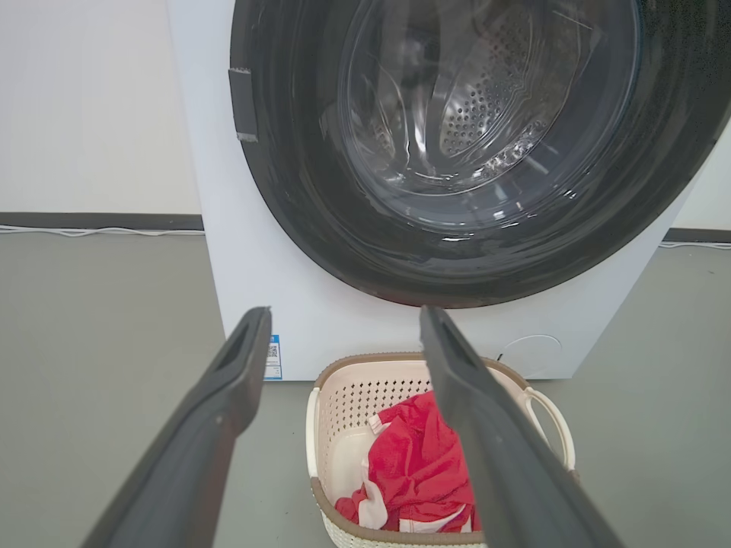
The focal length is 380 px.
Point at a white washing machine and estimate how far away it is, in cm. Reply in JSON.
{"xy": [452, 145], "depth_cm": 44.6}
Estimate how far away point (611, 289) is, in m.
0.560
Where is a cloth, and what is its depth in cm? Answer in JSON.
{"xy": [415, 495], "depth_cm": 45.7}
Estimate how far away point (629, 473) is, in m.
0.577
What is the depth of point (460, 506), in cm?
45.4
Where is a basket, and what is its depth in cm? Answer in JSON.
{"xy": [368, 381], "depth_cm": 56.2}
